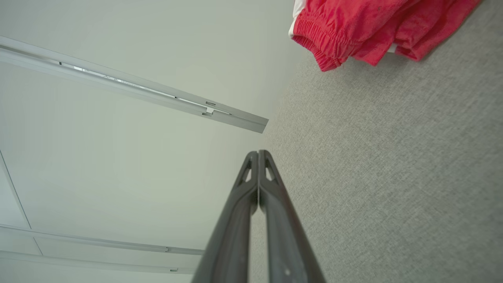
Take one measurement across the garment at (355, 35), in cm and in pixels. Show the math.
Actual size ≈ 13.8 cm
Edges: (291, 35), (450, 35)
Size in pixels = 450 − 291 = 159 px
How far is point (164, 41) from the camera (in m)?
0.599
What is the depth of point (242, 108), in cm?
75.0
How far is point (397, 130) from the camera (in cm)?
14.8
